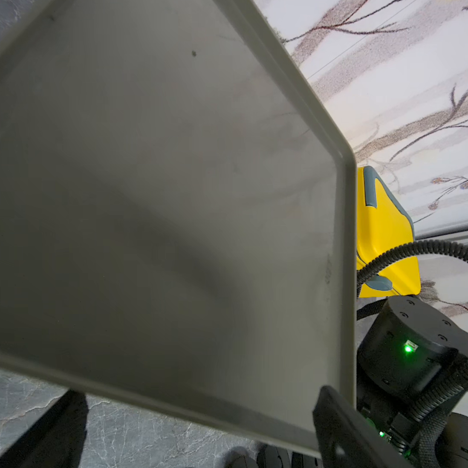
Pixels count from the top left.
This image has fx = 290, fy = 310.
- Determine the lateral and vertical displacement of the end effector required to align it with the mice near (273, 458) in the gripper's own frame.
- Move the gripper 0.100m to the right and 0.331m down.
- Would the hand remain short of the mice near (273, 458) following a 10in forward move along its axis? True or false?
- false
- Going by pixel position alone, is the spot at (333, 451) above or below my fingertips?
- The spot at (333, 451) appears below the fingertips in the photo.
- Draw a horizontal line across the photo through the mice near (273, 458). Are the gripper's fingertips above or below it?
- The gripper's fingertips appear above the mice near (273, 458) in the photo.
